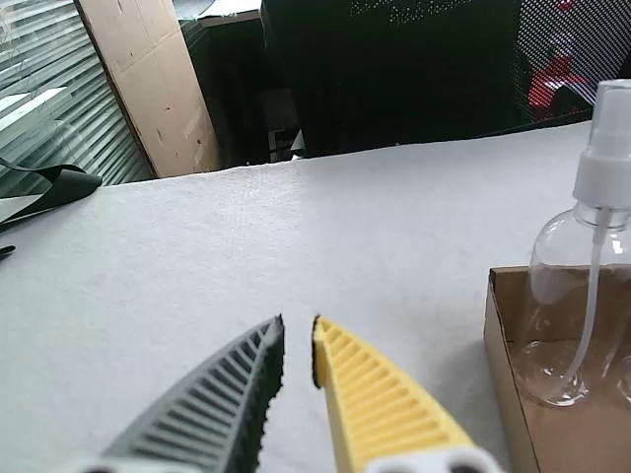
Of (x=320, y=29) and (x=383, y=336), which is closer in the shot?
(x=383, y=336)

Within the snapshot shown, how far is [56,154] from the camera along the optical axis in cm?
77.1

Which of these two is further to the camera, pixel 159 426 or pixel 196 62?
pixel 196 62

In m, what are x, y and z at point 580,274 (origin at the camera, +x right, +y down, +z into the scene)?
(0.103, 0.014, 0.173)

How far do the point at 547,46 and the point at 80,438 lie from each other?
687 millimetres

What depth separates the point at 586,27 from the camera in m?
0.609

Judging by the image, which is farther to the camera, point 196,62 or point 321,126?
point 196,62

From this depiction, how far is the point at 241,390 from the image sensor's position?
0.097 m

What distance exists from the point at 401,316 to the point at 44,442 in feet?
0.715

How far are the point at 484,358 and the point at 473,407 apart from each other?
0.032 m

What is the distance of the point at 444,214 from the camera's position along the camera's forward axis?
36.6 centimetres

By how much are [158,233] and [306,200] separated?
0.141 metres

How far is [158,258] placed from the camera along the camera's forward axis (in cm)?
37.8

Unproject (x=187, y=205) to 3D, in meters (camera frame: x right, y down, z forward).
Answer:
(-0.128, -0.032, 0.446)

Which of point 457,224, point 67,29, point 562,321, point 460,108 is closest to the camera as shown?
point 562,321

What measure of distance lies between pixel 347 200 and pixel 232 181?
13.7 centimetres

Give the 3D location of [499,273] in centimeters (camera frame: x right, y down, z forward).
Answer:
(9.3, 1.8, 22.7)

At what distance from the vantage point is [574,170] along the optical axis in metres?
0.390

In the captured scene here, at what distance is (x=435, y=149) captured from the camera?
1.515 feet

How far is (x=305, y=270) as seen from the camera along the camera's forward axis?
1.099 ft

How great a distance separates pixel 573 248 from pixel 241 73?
5.415 feet

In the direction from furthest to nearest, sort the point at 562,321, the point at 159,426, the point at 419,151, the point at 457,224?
the point at 419,151 → the point at 457,224 → the point at 562,321 → the point at 159,426

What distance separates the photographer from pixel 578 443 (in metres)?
0.203
